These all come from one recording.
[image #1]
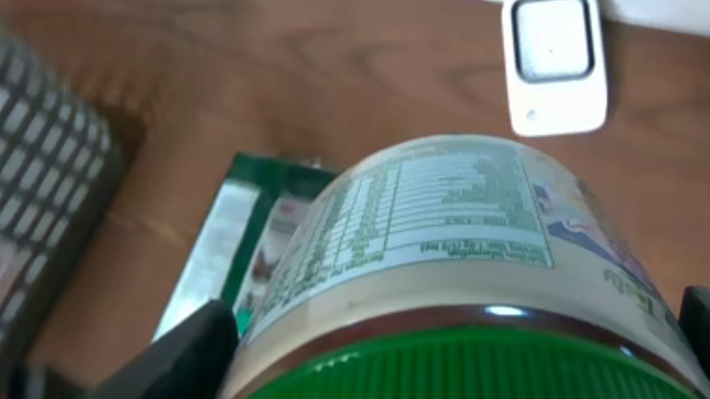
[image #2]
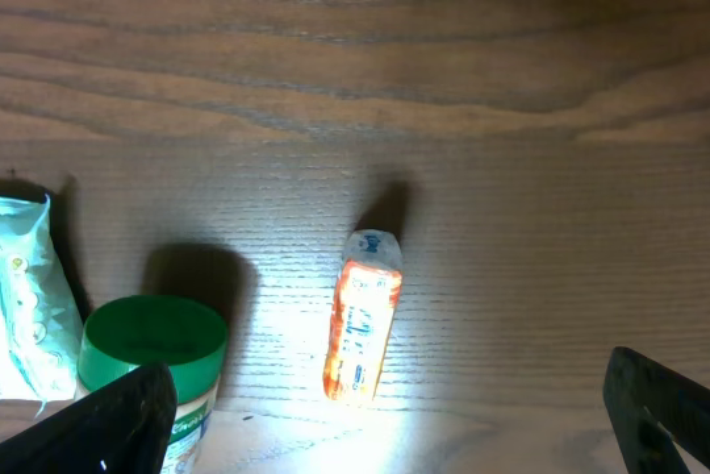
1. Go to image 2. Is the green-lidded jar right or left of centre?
left
